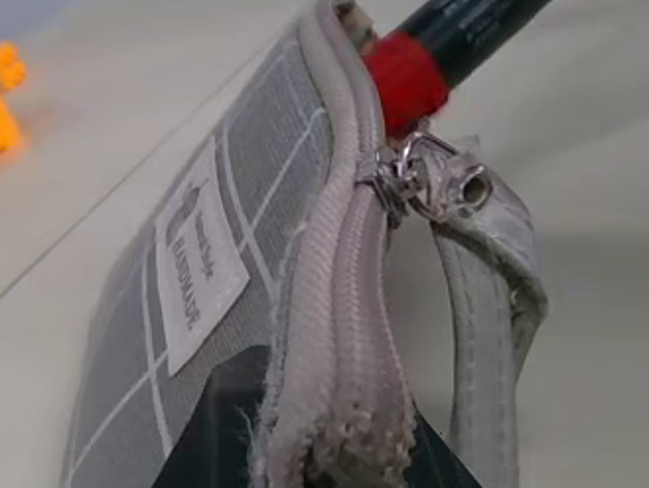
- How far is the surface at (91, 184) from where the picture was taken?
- 36.5 cm.
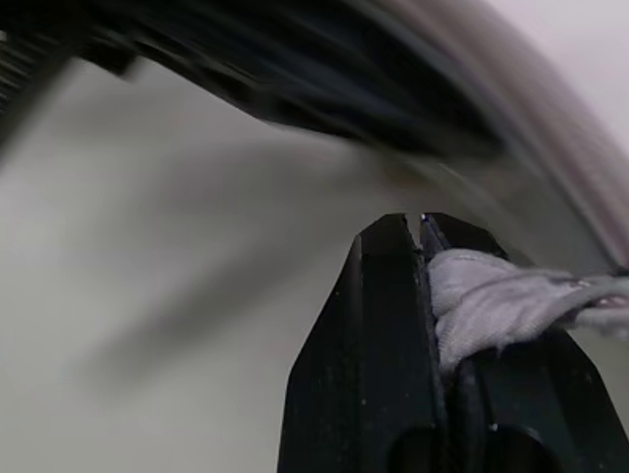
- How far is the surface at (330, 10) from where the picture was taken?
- 9.3 cm.
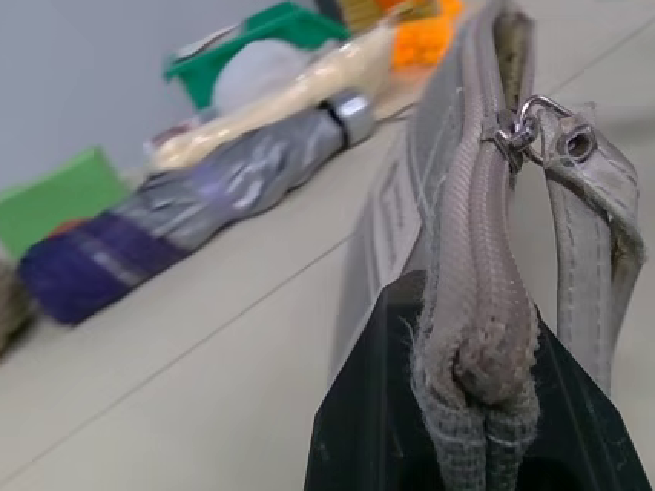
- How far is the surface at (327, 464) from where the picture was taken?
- 6.2 cm.
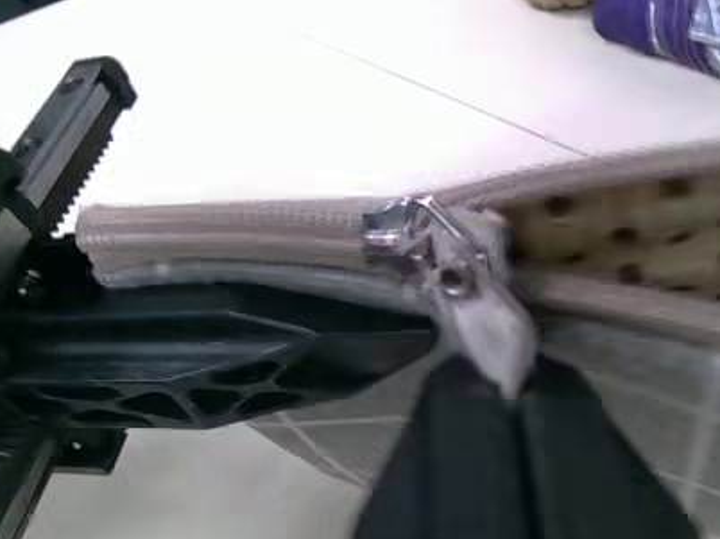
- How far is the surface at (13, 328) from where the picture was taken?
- 11.2 cm.
